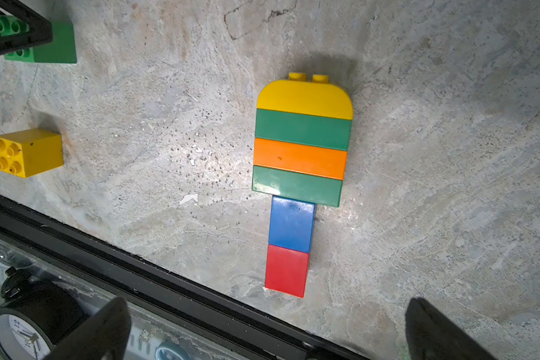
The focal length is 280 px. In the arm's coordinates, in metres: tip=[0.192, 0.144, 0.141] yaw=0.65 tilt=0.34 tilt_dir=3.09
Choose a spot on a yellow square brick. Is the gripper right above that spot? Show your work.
Yellow square brick: pixel (31, 152)
Where the gripper would land: (305, 195)
Offset right in the picture ~ -0.254 m
Offset up in the picture ~ 0.013 m
Picture right, in the arm's axes = (cos(yaw), sin(yaw)) = (cos(0.65), sin(0.65)) = (0.796, 0.605)
Picture up, in the arm's axes = (-sin(yaw), cos(yaw)) = (-0.605, 0.796)
Move = offset right * picture right + offset up * picture up = -0.254 * (0.796, 0.605) + 0.013 * (-0.605, 0.796) = (-0.210, -0.143) m
New position = tip + move = (0.192, 0.144) + (-0.210, -0.143) = (-0.018, 0.001) m
Distance to move = sqrt((-0.210)**2 + (-0.143)**2) = 0.254 m
Lined up (within 0.02 m)? 0.254 >= 0.02, so no
